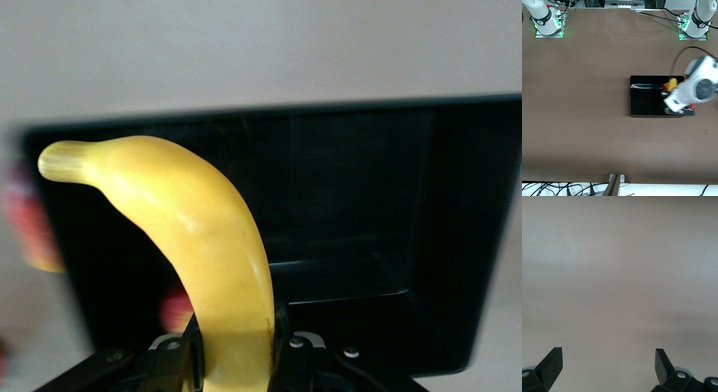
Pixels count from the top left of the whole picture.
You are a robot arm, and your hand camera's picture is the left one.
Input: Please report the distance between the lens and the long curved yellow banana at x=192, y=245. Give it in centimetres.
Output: approx. 11.3 centimetres
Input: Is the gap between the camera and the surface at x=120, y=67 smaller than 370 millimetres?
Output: yes
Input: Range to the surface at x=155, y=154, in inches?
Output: approx. 4.6 inches
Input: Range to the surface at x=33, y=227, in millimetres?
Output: approx. 252 millimetres
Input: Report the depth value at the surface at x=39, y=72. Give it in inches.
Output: approx. 10.1 inches
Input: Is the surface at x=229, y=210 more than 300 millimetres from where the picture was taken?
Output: no
